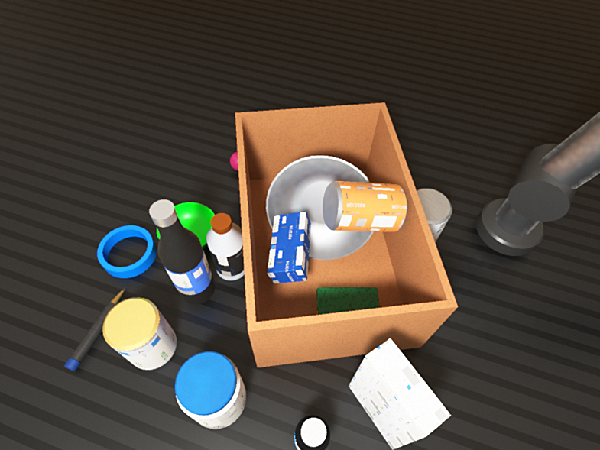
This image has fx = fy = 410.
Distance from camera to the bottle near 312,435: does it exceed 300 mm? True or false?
True.
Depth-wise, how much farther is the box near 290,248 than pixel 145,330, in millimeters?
104 mm, approximately.
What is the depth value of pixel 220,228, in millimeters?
About 593 mm.
